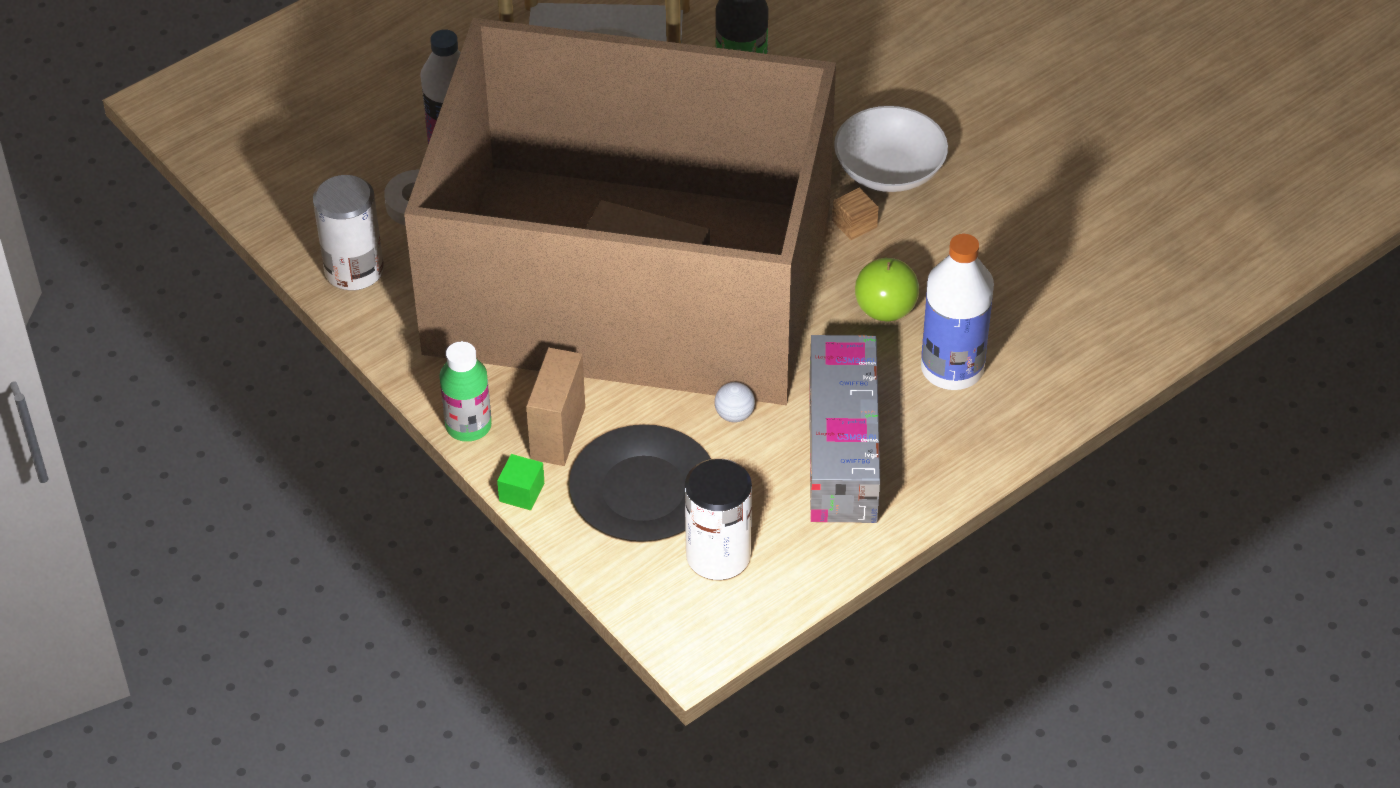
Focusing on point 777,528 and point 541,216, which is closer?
point 777,528

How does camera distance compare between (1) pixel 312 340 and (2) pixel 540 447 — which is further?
(1) pixel 312 340

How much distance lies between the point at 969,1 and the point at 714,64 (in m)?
0.496

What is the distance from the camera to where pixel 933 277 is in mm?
2910

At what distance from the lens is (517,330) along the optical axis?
2.972 m

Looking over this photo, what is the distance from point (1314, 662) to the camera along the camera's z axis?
3.576 metres

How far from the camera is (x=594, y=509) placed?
2881 millimetres

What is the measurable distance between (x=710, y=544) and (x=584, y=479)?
186 millimetres

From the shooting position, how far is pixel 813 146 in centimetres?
292.4

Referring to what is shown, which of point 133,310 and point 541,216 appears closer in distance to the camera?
point 541,216

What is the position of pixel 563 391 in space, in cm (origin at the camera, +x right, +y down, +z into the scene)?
(-14.0, -0.3, 288.2)

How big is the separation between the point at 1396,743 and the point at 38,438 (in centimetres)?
169.3

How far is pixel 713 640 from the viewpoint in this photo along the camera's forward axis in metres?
2.788

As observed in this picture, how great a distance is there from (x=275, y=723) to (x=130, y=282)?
802 millimetres

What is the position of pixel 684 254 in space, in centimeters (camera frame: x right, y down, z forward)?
(-1.6, -14.1, 283.3)

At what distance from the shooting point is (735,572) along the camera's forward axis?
9.283ft

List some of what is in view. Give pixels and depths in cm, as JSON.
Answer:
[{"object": "block", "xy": [521, 482], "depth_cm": 287.4}, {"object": "box", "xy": [556, 406], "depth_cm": 286.9}]

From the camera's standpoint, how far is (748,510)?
2774 millimetres
